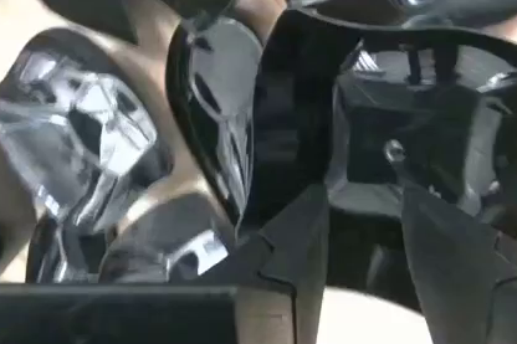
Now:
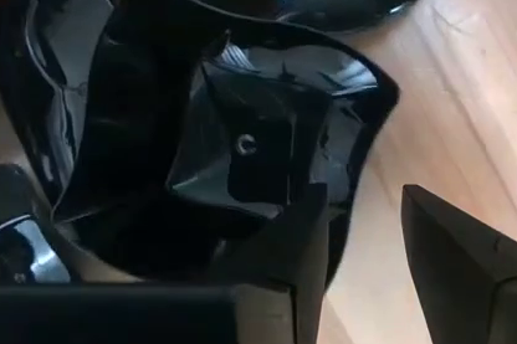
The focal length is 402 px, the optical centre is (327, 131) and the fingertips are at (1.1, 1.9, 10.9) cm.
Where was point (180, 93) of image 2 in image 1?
[327, 109]
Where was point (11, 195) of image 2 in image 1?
[201, 216]
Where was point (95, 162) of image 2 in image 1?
[264, 181]
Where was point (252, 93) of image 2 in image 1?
[394, 99]
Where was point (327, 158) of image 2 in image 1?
[483, 153]
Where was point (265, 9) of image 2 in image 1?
[394, 16]
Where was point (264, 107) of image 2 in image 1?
[406, 111]
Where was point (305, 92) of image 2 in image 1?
[448, 91]
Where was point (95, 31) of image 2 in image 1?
[250, 67]
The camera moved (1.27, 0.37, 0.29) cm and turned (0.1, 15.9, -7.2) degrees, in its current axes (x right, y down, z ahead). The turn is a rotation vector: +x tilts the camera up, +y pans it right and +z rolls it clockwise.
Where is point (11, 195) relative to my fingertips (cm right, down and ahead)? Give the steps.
Same point in image 1: (201, 216)
Lens distortion: small
With the camera's turn undone = (201, 216) rotated by (-0.1, -15.9, 7.2) degrees = (51, 203)
Disparity in x = 51 - 11 = 40 px
Pixels from centre = 51 - 327 = -276 px
Depth = (focal length * move right - pixels from centre * move ahead) / disparity = (402 * 1.27 - (-276) * 0.29) / 40 = (510.54 - (-80.04)) / 40 = 590.58 / 40 = 14.8 cm
Right of the camera ~ -11.8 cm
Down from the camera ~ 2.4 cm
Offset = (right, down, depth) - fingertips = (-11.8, 2.4, 14.8) - (1.1, 1.9, 10.9) = (-12.9, 0.5, 3.9) cm
Between the fingers? no
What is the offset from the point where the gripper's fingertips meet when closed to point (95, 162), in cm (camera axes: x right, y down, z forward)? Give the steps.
Same point in image 1: (264, 181)
Lens distortion: small
With the camera's turn undone = (264, 181) rotated by (-0.1, -15.9, 7.2) degrees = (135, 170)
Disparity in x = 135 - 95 = 40 px
Pixels from centre = 135 - 327 = -192 px
Depth = (focal length * move right - pixels from centre * move ahead) / disparity = (402 * 1.27 - (-192) * 0.29) / 40 = (510.54 - (-55.68)) / 40 = 566.22 / 40 = 14.2 cm
Right of the camera = (x - centre x) * depth / focal length = (95 - 327) * 14.2 / 402 = -8.2 cm
Down from the camera = (y - centre y) * depth / focal length = (162 - 131) * 14.2 / 402 = 1.1 cm
Offset = (right, down, depth) - fingertips = (-8.2, 1.1, 14.2) - (1.1, 1.9, 10.9) = (-9.3, -0.8, 3.3) cm
Between the fingers? no
